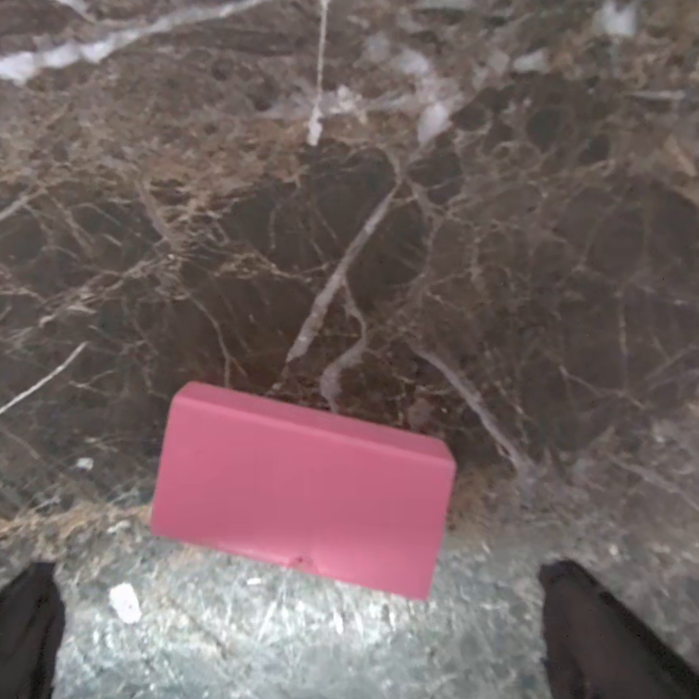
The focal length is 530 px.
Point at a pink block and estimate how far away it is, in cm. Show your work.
Location: (285, 484)
Edges: (162, 454), (444, 523)
Size in pixels = sqrt((444 - 162)^2 + (523 - 454)^2) = 290 px
True size ≈ 6.0 cm
Depth = focal length * true size / size in pixels = 530 * 6.0 / 290 = 11.0 cm
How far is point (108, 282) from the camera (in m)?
0.127
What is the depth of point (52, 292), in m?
0.128
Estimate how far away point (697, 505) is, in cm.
12.1
